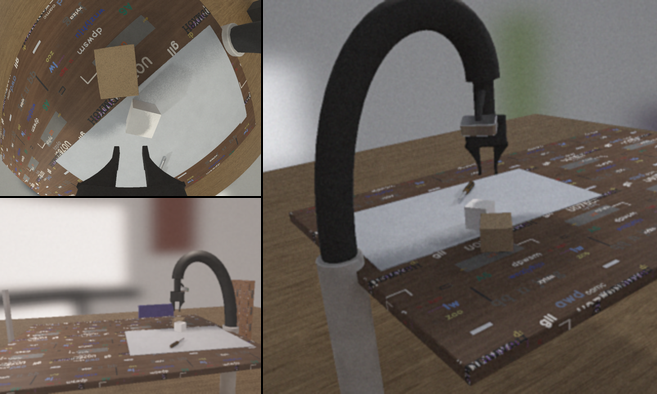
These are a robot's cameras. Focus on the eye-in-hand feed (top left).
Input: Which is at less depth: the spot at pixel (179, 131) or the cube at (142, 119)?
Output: the cube at (142, 119)
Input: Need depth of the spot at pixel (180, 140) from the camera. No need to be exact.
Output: around 276 millimetres
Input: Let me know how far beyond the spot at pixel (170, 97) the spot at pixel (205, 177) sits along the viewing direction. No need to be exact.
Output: around 1443 millimetres
